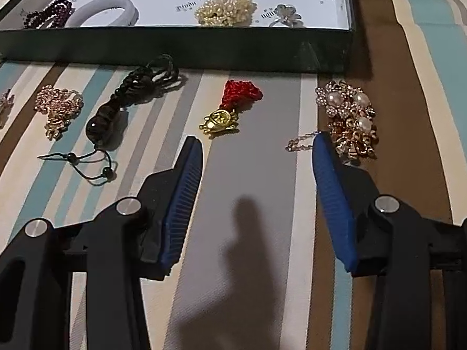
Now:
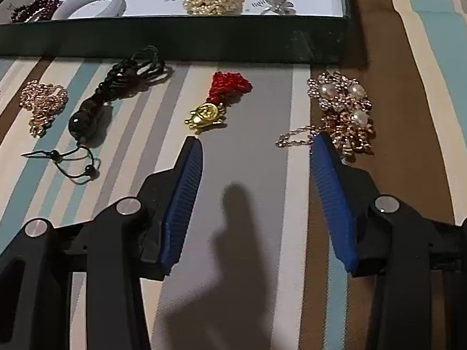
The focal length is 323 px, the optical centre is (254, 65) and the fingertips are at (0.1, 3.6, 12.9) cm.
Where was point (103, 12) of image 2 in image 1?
[116, 21]
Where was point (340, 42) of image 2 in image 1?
[345, 53]
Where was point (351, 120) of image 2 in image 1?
[356, 127]
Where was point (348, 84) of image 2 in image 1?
[353, 93]
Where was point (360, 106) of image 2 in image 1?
[364, 113]
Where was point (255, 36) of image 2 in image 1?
[265, 47]
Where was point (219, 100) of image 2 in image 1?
[231, 107]
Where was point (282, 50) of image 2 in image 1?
[290, 60]
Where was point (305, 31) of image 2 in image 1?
[312, 43]
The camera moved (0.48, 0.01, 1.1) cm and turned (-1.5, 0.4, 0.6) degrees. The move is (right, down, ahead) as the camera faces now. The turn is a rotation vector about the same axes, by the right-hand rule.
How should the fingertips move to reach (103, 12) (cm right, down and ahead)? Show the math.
Match in image 1: (116, 21)
Lens distortion: too large to triangulate
Depth ≈ 24.4 cm
Right of the camera ≈ -12.6 cm
Down from the camera ≈ -4.4 cm
Offset = (right, down, depth) − fingertips = (-12.6, -4.4, 24.4) − (0.1, 3.6, 12.9) = (-12.7, -8.0, 11.5) cm
Between the fingers? no
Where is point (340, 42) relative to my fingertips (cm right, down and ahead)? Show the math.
Match in image 1: (345, 53)
Lens distortion: small
Without the rotation = (345, 53) rotated by (1.5, -0.4, -0.6) degrees = (343, 44)
Parallax in x = 343 − 340 = 3 px, too small to triangulate
Depth ≈ 17.9 cm
Right of the camera = (x − centre x) × depth ÷ focal length = (340 − 254) × 17.9 ÷ 323 = 4.8 cm
Down from the camera = (y − centre y) × depth ÷ focal length = (42 − 65) × 17.9 ÷ 323 = -1.3 cm
Offset = (right, down, depth) − fingertips = (4.8, -1.3, 17.9) − (0.1, 3.6, 12.9) = (4.7, -4.9, 5.0) cm
Between the fingers? no
